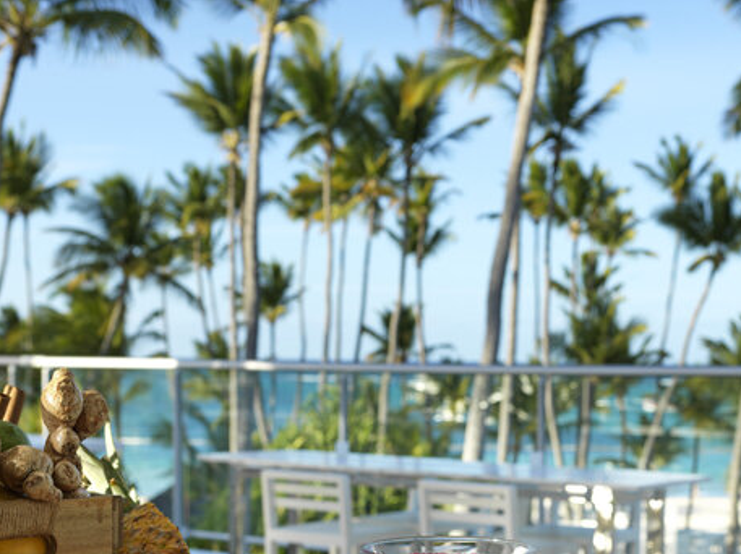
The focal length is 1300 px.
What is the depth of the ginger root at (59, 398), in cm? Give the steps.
Edge pixels: (61, 368), (61, 426)
True size ≈ 4.4 cm
Size in pixels = 426 - 368 = 58 px
Distance = focal length × true size / size in pixels = 1300 × 4.4 / 58 = 98.6 cm
